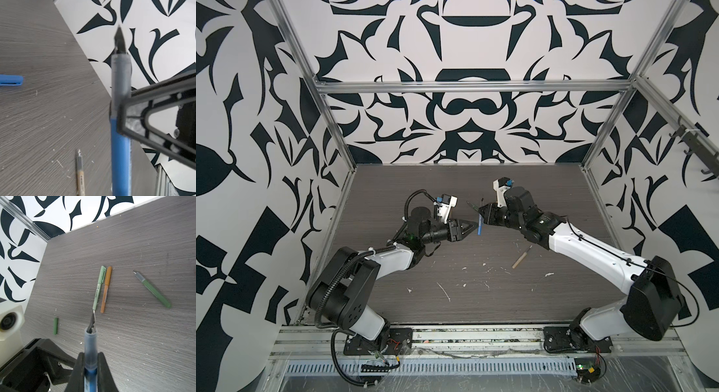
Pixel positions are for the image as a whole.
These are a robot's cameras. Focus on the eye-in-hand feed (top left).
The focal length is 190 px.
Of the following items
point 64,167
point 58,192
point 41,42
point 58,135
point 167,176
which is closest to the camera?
point 58,192

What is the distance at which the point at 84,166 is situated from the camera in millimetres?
363

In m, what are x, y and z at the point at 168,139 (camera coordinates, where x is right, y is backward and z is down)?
(0.037, -0.093, 0.021)

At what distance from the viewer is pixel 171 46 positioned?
2.051 feet

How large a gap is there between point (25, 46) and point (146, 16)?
1.370 feet

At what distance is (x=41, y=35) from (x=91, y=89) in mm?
188

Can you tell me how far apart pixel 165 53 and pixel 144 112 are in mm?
601

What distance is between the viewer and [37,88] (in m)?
0.381

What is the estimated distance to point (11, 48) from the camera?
0.382 metres

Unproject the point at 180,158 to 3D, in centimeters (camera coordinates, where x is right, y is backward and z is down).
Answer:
(4.4, -9.4, 3.0)

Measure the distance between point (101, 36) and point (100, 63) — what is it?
0.090m

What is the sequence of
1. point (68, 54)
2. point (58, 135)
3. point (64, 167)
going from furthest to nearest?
1. point (68, 54)
2. point (58, 135)
3. point (64, 167)

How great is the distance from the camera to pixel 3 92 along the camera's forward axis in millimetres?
309

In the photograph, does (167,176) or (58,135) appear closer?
(58,135)

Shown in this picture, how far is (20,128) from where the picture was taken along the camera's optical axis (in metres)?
0.296

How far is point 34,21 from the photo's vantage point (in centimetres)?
50.8

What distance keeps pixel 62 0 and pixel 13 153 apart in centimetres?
63.6

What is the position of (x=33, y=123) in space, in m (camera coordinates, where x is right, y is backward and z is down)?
(-0.108, -0.323, 0.042)

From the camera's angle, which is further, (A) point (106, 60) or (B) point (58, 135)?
(A) point (106, 60)

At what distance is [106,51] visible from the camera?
2.343ft

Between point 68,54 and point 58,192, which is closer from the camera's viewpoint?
point 58,192

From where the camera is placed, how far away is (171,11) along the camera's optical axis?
2.007 ft
